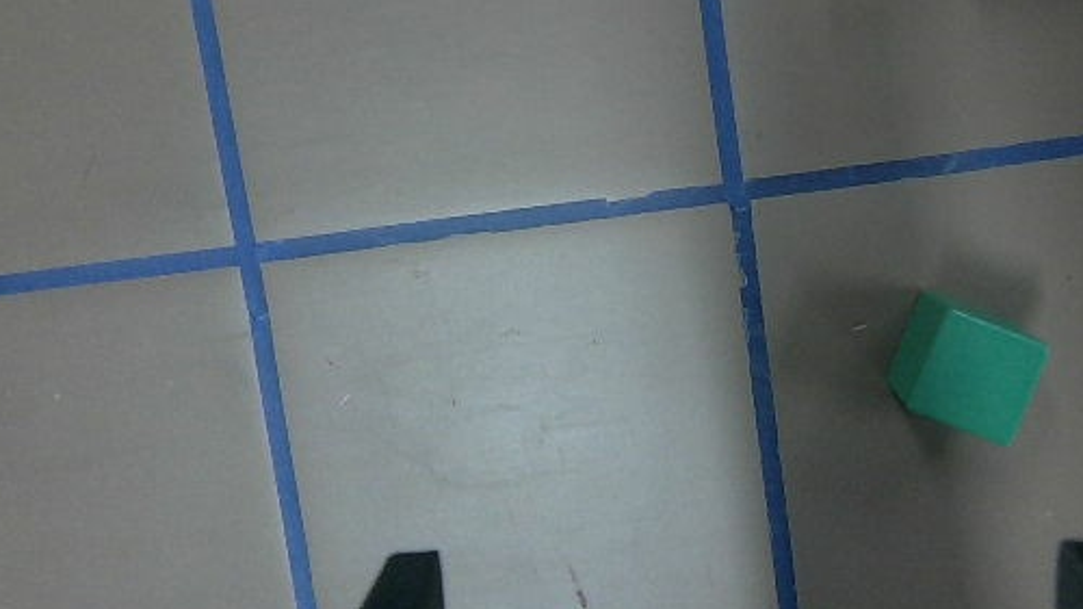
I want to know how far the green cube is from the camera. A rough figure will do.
around 18 in
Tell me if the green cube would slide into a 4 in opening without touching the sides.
yes
